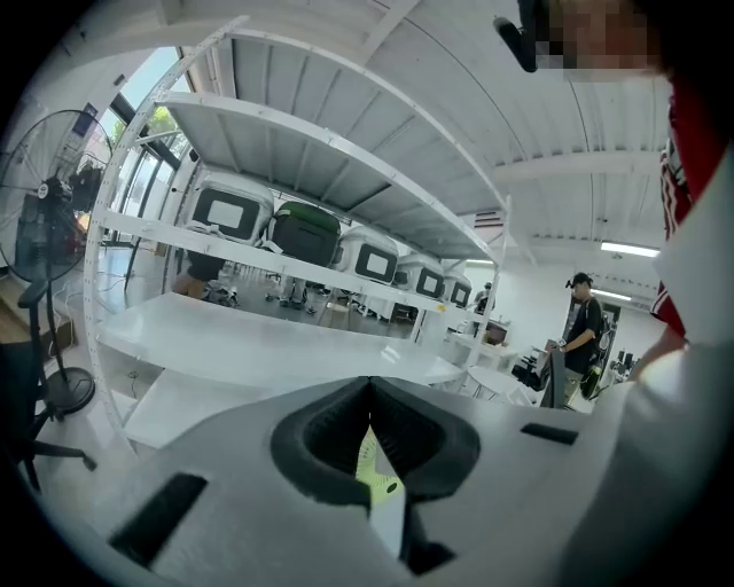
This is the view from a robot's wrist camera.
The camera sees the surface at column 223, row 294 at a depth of 192 cm.
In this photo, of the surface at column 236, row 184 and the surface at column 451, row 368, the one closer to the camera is the surface at column 236, row 184.
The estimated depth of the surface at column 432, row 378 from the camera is 88 cm.
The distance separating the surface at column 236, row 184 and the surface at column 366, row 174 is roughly 50 cm.
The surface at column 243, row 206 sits 50 cm from the camera.
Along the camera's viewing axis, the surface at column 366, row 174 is 63 cm out.
